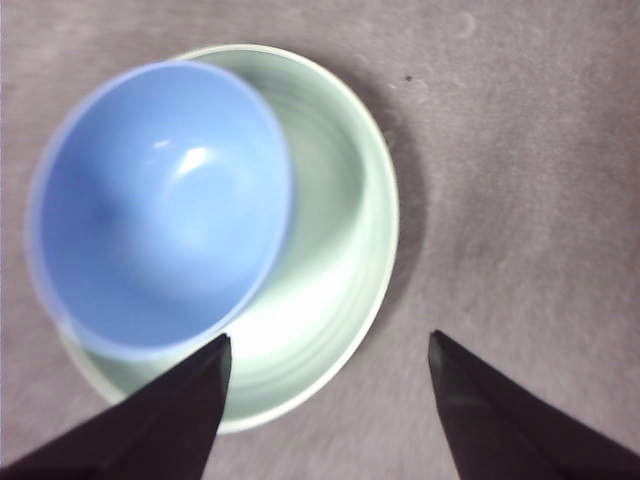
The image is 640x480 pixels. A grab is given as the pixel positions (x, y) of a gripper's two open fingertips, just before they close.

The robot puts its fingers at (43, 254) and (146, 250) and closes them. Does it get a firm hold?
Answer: Yes

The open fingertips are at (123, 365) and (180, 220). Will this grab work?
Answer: Yes

